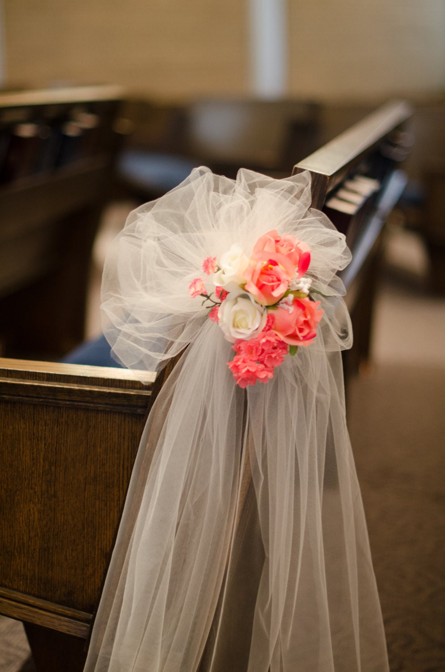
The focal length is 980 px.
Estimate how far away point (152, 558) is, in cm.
127.6
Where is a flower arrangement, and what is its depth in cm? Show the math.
Pixel: (261, 303)
Opposite edges: (259, 380), (265, 234)
Apparent span = √((265 − 259)² + (380 − 234)²) = 146 px
Physical span ≈ 17.4 cm
Depth = focal length × physical span ÷ apparent span = 980 × 17.4 ÷ 146 = 116.8 cm
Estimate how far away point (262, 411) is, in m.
1.25
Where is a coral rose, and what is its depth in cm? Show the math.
Pixel: (286, 248)
Opposite edges: (261, 236), (310, 260)
Apparent span = √((310 − 261)² + (260 − 236)²) = 55 px
Physical span ≈ 6.5 cm
Depth = focal length × physical span ÷ apparent span = 980 × 6.5 ÷ 55 = 115.8 cm
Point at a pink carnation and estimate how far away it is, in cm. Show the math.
Pixel: (257, 358)
Opposite edges: (234, 377), (280, 338)
Apparent span = √((280 − 234)² + (377 − 338)²) = 60 px
Physical span ≈ 7.2 cm
Depth = focal length × physical span ÷ apparent span = 980 × 7.2 ÷ 60 = 117.6 cm
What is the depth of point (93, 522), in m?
1.41
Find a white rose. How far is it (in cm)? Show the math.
Pixel: (241, 316)
Opposite edges: (235, 291), (246, 338)
Apparent span = √((246 − 235)² + (338 − 291)²) = 48 px
Physical span ≈ 5.7 cm
Depth = focal length × physical span ÷ apparent span = 980 × 5.7 ÷ 48 = 116.4 cm
